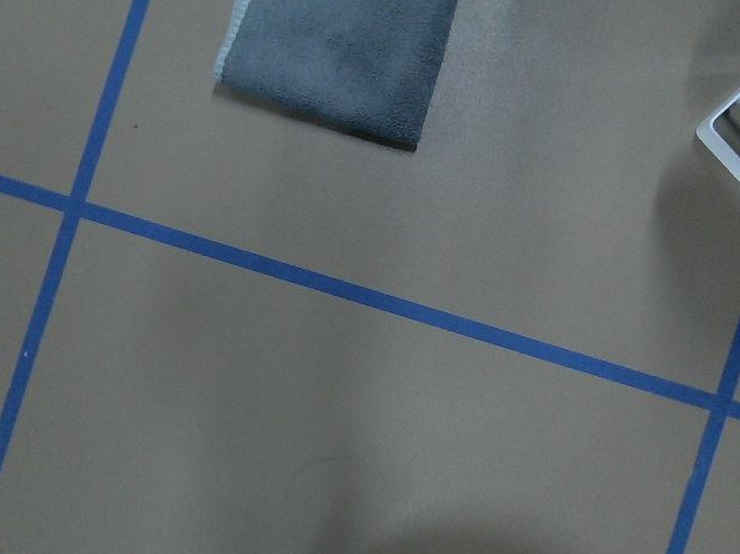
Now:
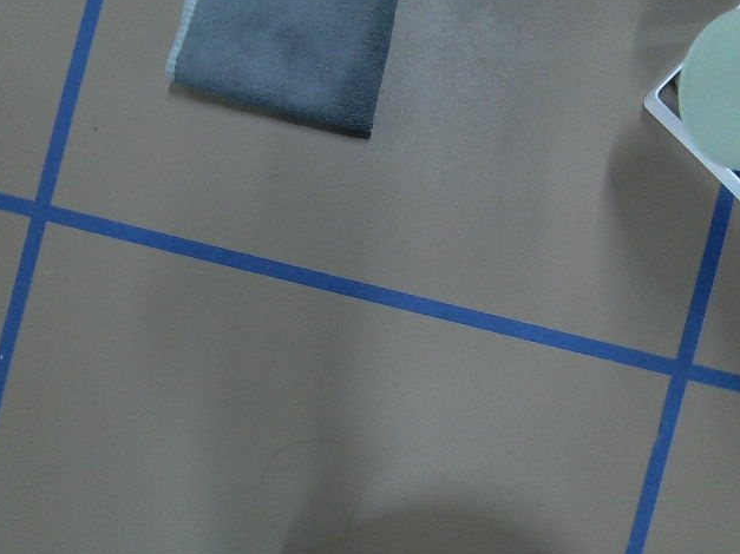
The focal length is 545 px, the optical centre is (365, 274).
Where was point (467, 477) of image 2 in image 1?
[497, 504]
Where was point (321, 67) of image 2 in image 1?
[371, 77]
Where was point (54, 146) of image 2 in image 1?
[93, 142]
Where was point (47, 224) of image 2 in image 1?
[80, 220]
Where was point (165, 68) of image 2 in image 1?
[213, 70]
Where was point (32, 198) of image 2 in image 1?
[67, 194]
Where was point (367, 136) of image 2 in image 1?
[413, 149]
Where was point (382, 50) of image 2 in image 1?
[435, 63]
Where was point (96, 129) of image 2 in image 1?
[136, 126]
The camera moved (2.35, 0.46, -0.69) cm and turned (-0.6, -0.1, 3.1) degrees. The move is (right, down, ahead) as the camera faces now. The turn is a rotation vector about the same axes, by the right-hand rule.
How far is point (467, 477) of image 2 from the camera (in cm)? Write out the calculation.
In image 1: (497, 504)
Lens distortion: small
Without the rotation = (497, 504) rotated by (0.6, 0.1, -3.1) degrees = (509, 490)
Disparity in x = 509 - 467 = 42 px
Pixels from centre = 509 - 365 = 144 px
Depth = (focal length * move right - pixels from centre * move ahead) / disparity = (545 * 2.35 - 144 * (-0.69)) / 42 = (1280.75 - (-99.36)) / 42 = 1380.11 / 42 = 32.9 cm
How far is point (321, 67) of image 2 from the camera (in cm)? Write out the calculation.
In image 1: (371, 77)
Lens distortion: small
Without the rotation = (371, 77) rotated by (0.6, 0.1, -3.1) degrees = (361, 70)
Disparity in x = 361 - 321 = 40 px
Pixels from centre = 361 - 365 = -4 px
Depth = (focal length * move right - pixels from centre * move ahead) / disparity = (545 * 2.35 - (-4) * (-0.69)) / 40 = (1280.75 - 2.76) / 40 = 1277.99 / 40 = 31.9 cm
